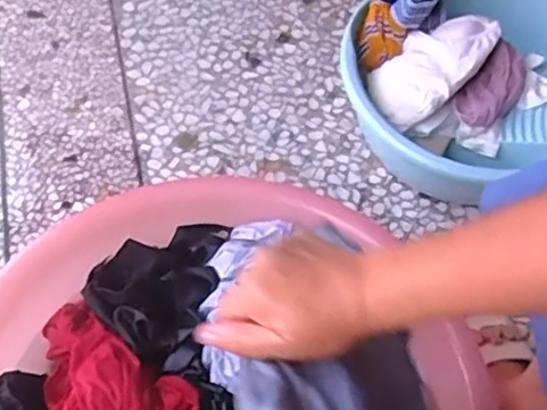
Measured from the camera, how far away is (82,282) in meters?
0.69

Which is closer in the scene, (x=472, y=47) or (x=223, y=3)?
(x=472, y=47)

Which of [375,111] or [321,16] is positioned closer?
[375,111]

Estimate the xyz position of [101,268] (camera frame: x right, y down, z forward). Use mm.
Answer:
(-179, 67, 683)

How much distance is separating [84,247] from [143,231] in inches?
2.47

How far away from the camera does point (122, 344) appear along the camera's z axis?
0.64 meters

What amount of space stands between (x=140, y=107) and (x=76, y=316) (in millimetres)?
393

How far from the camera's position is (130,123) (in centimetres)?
94.4

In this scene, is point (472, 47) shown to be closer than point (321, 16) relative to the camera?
Yes

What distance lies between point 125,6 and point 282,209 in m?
0.56

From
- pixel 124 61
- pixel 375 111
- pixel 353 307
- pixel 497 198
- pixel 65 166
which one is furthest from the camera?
pixel 124 61

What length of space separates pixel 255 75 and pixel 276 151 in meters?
0.14

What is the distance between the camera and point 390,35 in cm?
86.6

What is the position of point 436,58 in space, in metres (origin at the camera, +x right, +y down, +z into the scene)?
(0.204, -0.183, 0.818)

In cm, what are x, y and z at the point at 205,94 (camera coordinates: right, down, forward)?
(-10.0, -16.1, 97.0)

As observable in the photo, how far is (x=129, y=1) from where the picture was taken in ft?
3.52

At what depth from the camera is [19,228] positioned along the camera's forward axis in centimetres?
84.5

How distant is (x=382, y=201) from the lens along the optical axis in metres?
0.88

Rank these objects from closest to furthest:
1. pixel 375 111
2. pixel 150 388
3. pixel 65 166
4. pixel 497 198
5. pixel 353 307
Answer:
pixel 353 307 < pixel 497 198 < pixel 150 388 < pixel 375 111 < pixel 65 166

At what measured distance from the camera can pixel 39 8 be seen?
105.9 centimetres

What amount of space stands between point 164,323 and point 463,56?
1.609 feet

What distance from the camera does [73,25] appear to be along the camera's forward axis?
104.3 cm

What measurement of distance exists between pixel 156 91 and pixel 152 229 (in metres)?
0.34
